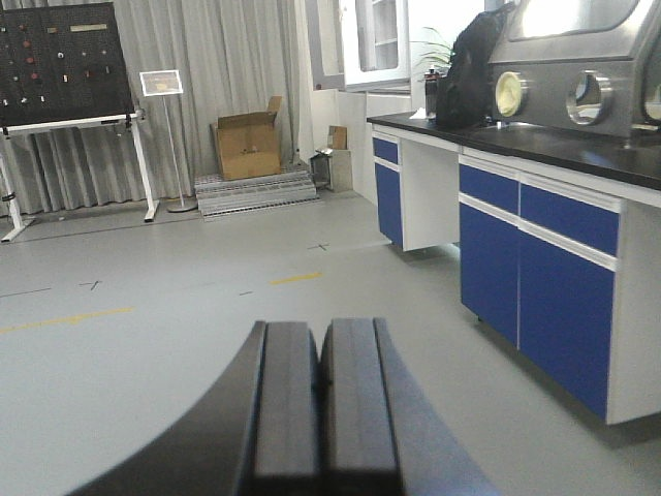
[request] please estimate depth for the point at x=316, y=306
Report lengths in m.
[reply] about 2.329 m
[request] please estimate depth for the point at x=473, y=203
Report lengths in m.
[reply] about 1.840 m
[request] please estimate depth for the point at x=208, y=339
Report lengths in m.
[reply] about 2.124 m
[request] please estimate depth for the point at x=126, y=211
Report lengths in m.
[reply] about 4.494 m
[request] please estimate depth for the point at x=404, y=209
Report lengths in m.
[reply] about 2.600 m
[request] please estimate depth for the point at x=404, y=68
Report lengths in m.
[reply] about 2.876 m
